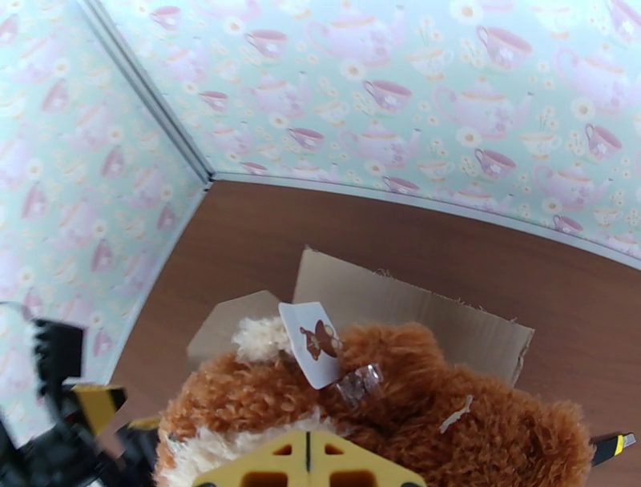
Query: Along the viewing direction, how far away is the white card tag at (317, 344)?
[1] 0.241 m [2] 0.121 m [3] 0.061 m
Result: [2] 0.121 m
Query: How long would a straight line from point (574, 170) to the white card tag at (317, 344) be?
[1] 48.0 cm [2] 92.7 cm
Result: [1] 48.0 cm
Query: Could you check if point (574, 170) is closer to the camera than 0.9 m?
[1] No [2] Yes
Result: [2] Yes
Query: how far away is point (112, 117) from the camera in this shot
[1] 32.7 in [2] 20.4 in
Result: [2] 20.4 in
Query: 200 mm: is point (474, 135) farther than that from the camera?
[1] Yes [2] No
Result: [1] Yes
